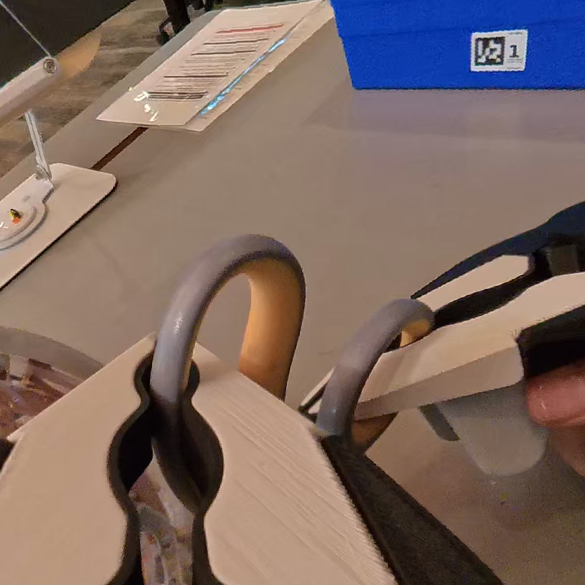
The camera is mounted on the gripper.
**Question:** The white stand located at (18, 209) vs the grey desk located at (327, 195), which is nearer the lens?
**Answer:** grey desk

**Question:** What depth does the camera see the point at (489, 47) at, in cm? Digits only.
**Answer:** 50.6

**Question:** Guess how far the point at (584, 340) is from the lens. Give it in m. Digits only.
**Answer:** 0.177

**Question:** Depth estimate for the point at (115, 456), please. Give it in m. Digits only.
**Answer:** 0.083

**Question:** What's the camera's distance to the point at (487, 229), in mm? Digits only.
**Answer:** 406

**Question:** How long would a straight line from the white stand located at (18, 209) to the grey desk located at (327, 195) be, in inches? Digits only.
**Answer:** 14.2

